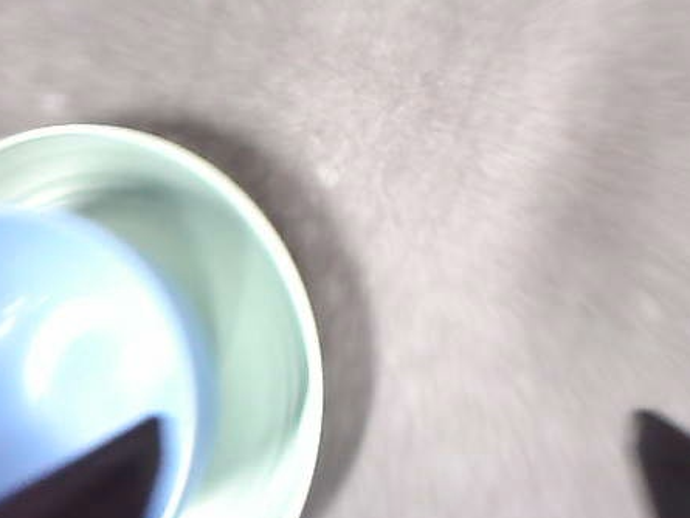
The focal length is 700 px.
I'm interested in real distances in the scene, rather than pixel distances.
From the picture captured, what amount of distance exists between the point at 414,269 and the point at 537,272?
43 millimetres

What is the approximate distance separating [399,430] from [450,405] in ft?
0.07

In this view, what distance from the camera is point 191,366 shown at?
22.3cm

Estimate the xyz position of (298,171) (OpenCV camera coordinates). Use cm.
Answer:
(-1.7, -3.3, 26.7)

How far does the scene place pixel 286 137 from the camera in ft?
0.88

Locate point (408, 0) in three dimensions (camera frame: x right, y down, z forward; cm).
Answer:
(2.3, -9.5, 25.8)

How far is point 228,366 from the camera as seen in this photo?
257 millimetres

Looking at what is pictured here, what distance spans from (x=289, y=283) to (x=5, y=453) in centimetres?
13.5

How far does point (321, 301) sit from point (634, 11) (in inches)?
5.90

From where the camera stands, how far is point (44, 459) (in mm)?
277

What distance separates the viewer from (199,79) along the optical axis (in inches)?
11.09

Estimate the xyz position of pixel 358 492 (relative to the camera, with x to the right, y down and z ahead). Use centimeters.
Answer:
(0.5, 8.5, 25.3)

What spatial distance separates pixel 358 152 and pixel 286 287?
5.9 centimetres

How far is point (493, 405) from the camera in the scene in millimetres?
241

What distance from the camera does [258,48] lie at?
10.82 inches

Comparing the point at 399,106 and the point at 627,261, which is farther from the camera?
the point at 399,106

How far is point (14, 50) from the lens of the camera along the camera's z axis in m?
0.31

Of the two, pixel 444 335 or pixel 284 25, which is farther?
pixel 284 25

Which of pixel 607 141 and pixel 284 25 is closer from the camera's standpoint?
pixel 607 141

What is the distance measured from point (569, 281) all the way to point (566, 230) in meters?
0.02

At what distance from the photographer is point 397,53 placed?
0.847ft
